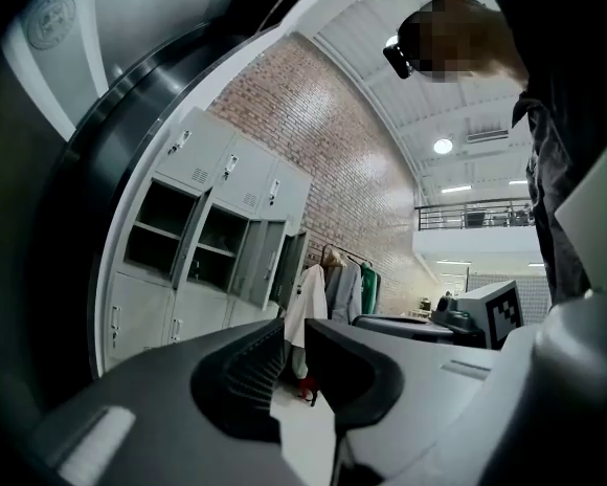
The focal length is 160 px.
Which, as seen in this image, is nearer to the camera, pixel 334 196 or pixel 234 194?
pixel 234 194

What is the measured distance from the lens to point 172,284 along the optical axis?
0.583 meters

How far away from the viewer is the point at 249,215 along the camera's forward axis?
841mm

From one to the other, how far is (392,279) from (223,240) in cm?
313.5

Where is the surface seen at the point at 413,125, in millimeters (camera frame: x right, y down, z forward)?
(2696, -2847, 2872)

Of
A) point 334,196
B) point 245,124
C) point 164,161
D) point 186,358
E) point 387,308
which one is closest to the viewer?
point 186,358

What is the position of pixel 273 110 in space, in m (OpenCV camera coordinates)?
(-0.305, -1.412, 1.375)

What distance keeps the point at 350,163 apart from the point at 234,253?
2033 mm

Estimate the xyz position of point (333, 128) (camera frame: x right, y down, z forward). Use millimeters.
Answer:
(426, -1597, 1909)

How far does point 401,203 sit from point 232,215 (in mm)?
3566

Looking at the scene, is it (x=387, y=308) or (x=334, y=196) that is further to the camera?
(x=387, y=308)

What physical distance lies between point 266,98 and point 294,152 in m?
0.689

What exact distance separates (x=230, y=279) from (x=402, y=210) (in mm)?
3693

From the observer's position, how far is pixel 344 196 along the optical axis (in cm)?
200.4

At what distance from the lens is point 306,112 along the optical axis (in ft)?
5.345

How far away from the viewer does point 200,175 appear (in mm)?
669

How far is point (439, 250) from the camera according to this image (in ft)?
9.997

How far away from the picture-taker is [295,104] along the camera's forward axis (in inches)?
60.64

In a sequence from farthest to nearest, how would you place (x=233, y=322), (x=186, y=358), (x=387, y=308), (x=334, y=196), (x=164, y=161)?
1. (x=387, y=308)
2. (x=334, y=196)
3. (x=233, y=322)
4. (x=164, y=161)
5. (x=186, y=358)

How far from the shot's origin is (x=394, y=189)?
2973 mm

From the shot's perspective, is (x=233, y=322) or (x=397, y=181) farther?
(x=397, y=181)

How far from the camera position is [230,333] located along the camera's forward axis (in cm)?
7.0

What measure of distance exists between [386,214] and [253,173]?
2.616 metres
